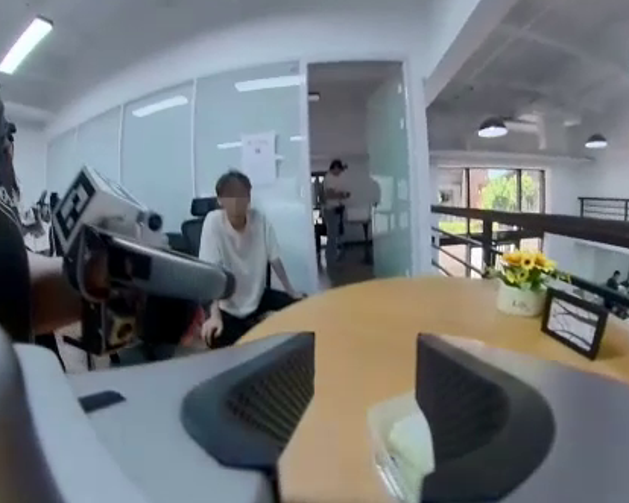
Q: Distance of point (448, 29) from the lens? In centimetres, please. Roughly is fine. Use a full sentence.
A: Relative to the camera, point (448, 29) sits at a depth of 86 centimeters.
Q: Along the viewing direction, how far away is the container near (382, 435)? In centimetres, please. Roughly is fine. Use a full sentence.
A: Seen from the camera, the container near (382, 435) lies at a depth of 19 centimeters.
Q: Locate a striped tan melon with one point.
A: I can't find the striped tan melon in this picture.
